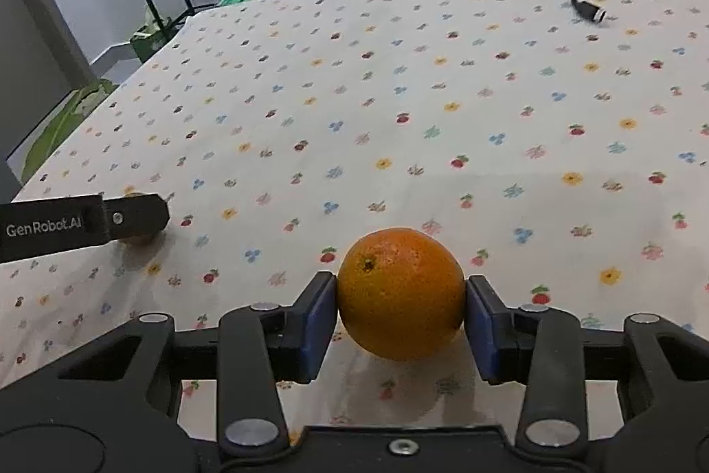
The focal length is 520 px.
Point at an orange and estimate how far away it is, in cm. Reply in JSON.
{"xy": [402, 286], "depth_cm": 12.7}
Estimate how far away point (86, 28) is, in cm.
227.9
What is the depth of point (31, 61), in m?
2.091
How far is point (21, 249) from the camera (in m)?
0.137
